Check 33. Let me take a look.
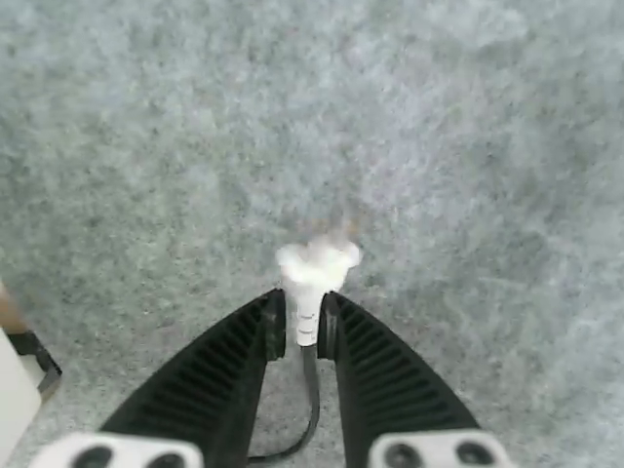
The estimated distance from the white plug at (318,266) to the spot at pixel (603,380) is 13.1 cm.
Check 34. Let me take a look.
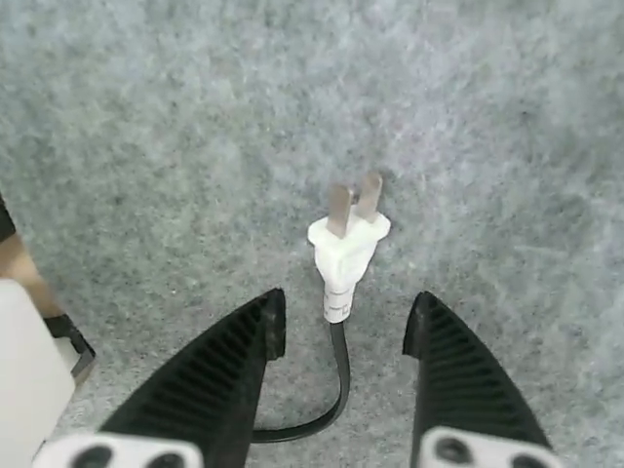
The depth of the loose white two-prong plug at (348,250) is 13.6 cm.
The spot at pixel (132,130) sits 12.5 cm from the camera.
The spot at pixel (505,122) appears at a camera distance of 12.7 cm.
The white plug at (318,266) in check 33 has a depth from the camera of 14.2 cm.
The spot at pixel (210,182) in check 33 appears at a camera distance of 13.1 cm.
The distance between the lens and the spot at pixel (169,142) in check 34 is 12.7 cm.
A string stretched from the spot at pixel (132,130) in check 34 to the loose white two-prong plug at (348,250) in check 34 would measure 7.2 cm.
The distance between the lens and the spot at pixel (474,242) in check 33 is 14.7 cm.
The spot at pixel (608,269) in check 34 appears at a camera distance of 15.0 cm.
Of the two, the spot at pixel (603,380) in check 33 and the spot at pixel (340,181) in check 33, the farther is the spot at pixel (603,380) in check 33.
